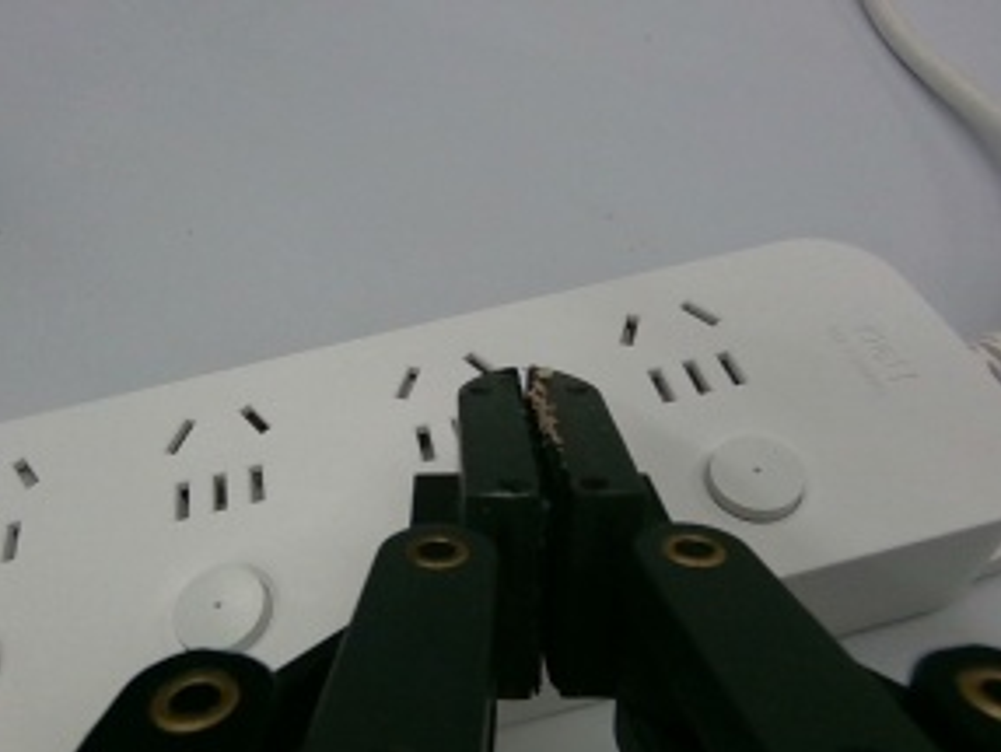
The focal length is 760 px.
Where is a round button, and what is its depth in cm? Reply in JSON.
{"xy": [754, 470], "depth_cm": 11.7}
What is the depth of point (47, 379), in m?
0.195
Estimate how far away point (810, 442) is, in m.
0.120
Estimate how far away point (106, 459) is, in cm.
13.4
